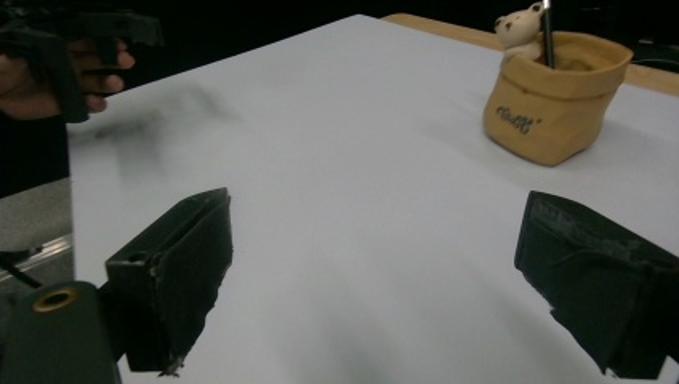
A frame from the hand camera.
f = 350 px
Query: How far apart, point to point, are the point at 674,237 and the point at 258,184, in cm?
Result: about 28.9 centimeters
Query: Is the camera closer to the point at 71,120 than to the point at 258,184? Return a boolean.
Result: false
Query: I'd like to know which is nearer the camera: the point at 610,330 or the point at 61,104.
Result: the point at 610,330
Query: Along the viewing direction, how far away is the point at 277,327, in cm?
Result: about 20.0 centimeters
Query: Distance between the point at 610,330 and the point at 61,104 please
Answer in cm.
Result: about 44.5 centimeters
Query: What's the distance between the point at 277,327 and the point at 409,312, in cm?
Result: about 7.5 centimeters
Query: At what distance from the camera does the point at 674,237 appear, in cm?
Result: about 20.8 centimeters
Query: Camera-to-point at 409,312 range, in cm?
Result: about 19.6 centimeters
